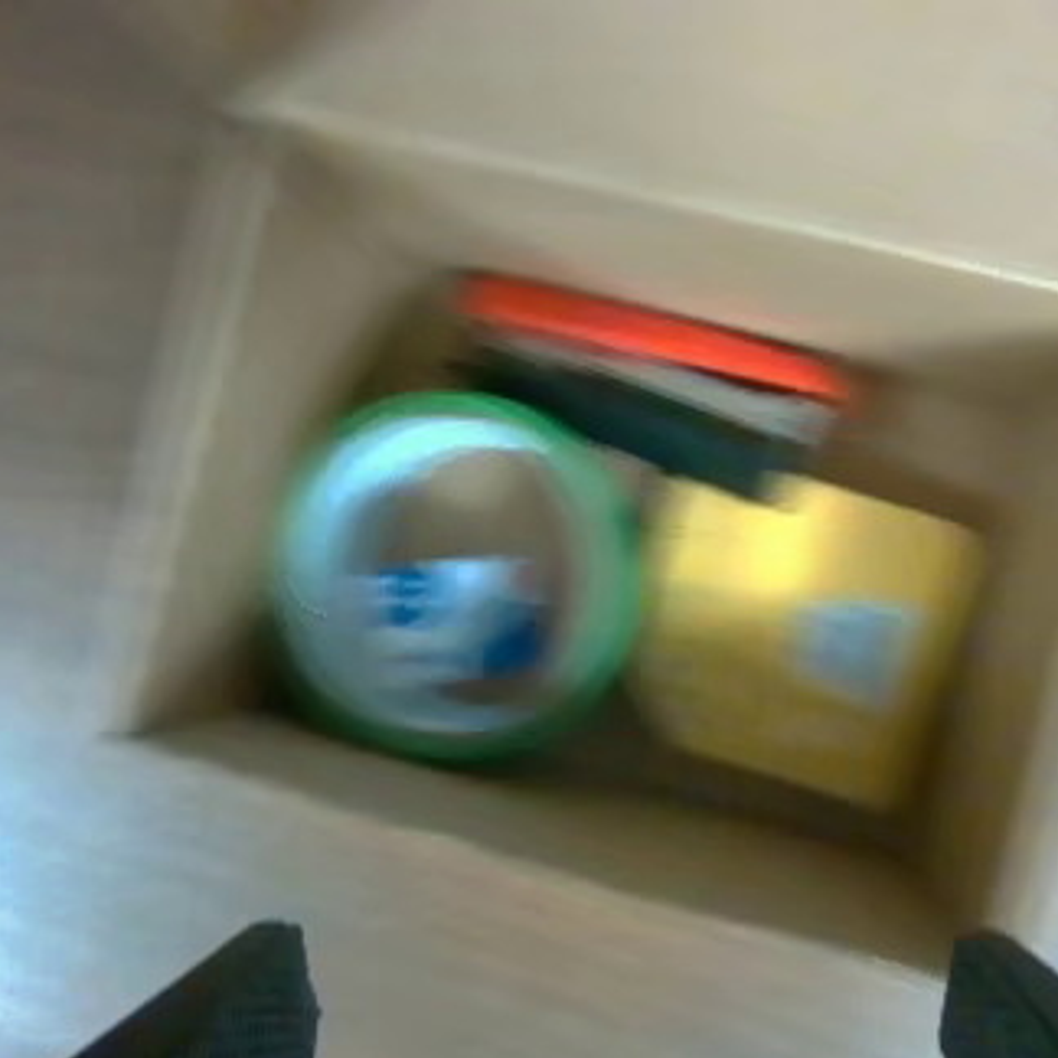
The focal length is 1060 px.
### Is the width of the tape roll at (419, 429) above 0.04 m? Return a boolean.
true

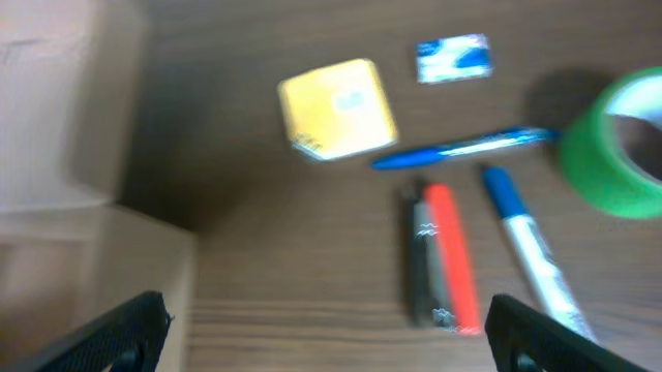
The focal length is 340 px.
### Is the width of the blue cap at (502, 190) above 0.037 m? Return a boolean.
false

